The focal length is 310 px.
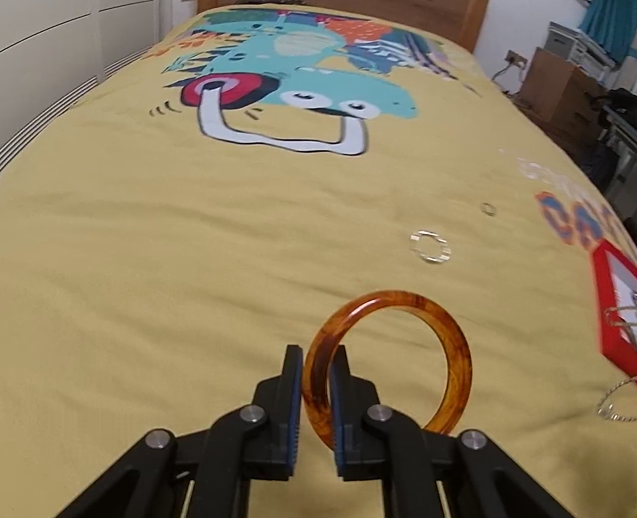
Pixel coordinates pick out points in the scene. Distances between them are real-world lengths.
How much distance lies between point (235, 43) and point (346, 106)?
59.7 cm

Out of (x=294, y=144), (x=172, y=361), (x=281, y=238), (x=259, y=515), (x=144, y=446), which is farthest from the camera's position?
(x=294, y=144)

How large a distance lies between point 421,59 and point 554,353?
1.153m

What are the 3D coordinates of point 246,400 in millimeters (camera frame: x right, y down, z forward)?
(-48, 93, 184)

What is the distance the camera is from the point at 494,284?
0.270 metres

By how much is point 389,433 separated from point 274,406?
3.4 cm

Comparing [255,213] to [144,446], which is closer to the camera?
[144,446]

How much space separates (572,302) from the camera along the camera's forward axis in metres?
0.270

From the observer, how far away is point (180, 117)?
0.408 meters

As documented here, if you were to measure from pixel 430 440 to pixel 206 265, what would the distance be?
21.9 centimetres

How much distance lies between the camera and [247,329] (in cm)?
21.4

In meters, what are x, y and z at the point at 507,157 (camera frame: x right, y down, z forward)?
(0.355, -0.196, 0.478)

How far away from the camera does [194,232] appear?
0.868ft

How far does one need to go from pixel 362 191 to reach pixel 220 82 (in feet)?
1.302

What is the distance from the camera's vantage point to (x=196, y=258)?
9.70 inches

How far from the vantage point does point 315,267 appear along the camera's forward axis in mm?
256

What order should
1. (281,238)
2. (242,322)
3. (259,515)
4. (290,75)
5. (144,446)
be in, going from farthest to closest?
(290,75), (281,238), (242,322), (259,515), (144,446)

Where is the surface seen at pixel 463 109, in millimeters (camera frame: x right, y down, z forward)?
(349, -364, 623)

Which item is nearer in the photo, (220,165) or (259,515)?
(259,515)

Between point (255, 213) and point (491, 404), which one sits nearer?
point (491, 404)

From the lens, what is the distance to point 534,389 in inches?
7.95

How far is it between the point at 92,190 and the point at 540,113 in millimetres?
2053

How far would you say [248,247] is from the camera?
0.261m
